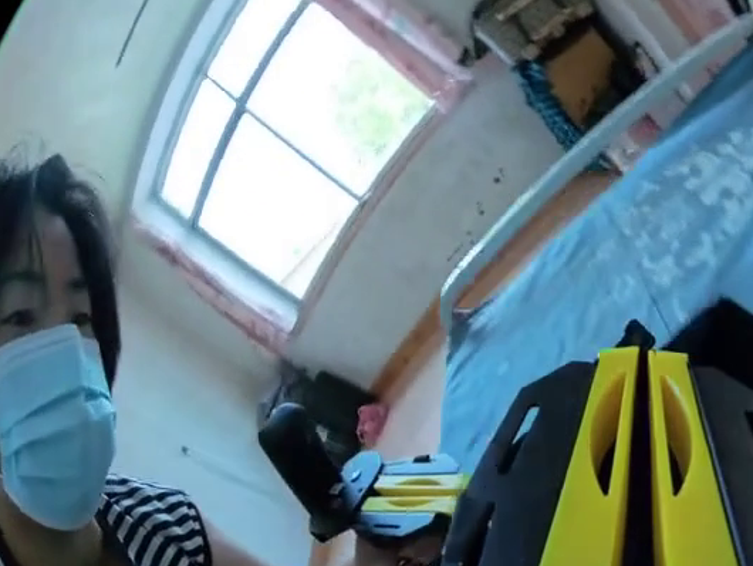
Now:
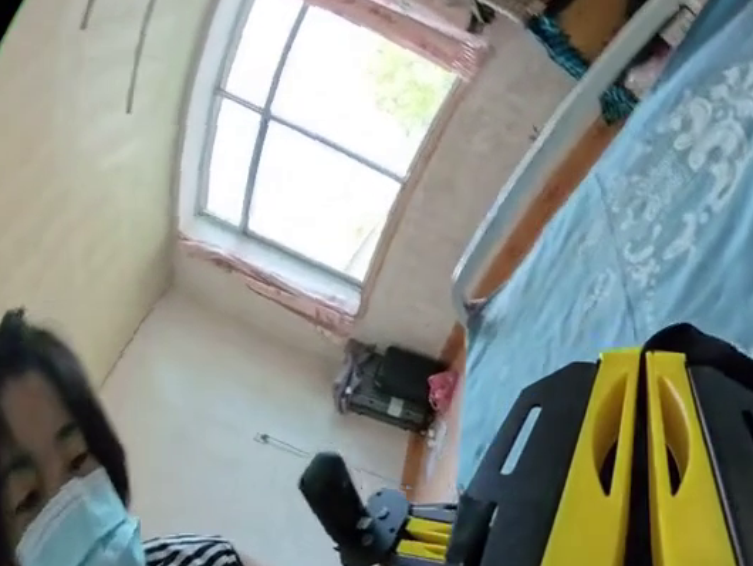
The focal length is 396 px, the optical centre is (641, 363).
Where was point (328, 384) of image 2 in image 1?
[254, 403]
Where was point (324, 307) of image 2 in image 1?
[260, 320]
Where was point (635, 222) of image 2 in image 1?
[651, 240]
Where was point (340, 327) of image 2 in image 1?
[273, 343]
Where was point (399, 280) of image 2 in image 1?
[340, 304]
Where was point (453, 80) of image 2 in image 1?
[430, 108]
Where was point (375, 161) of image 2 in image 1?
[337, 176]
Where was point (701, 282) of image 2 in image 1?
[722, 282]
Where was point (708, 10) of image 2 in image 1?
[715, 83]
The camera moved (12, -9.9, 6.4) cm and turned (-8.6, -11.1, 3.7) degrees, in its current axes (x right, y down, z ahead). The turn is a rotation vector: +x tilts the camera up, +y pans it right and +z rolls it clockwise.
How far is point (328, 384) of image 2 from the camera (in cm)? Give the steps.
Same point in image 1: (254, 403)
Lens distortion: too large to triangulate
Depth by eye ≈ 361.5 cm
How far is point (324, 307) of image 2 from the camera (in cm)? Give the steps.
Same point in image 1: (260, 320)
Lens distortion: too large to triangulate
Depth by eye ≈ 326.6 cm
